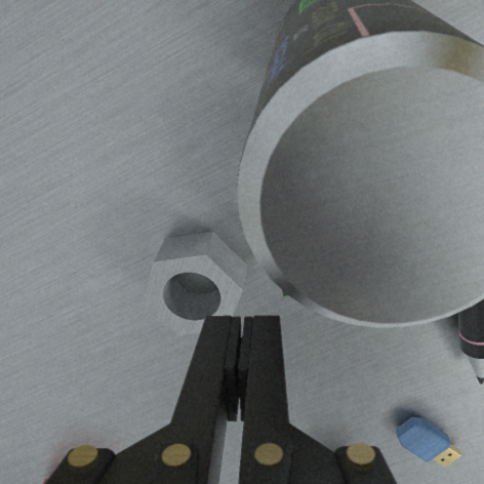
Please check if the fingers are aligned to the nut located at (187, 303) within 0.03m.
no
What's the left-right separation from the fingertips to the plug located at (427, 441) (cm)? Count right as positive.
8.4
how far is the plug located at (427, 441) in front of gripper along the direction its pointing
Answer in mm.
104
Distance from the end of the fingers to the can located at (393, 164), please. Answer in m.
0.069
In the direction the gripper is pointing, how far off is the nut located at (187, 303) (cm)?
10.3
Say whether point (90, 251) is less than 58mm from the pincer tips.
no
